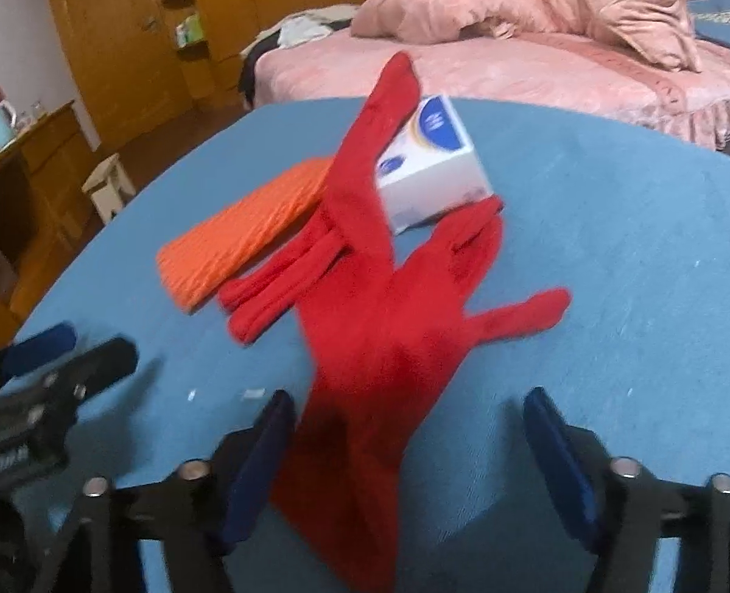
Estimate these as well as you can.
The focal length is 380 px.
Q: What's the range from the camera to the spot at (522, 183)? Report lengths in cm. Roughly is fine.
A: 21
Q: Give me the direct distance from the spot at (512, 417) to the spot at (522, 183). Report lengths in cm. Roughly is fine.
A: 15
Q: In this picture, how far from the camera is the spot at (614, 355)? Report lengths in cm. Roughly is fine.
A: 13
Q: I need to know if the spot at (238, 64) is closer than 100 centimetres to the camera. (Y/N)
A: N.
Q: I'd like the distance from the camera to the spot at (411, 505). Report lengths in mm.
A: 109
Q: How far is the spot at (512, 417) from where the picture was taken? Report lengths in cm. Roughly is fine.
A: 12
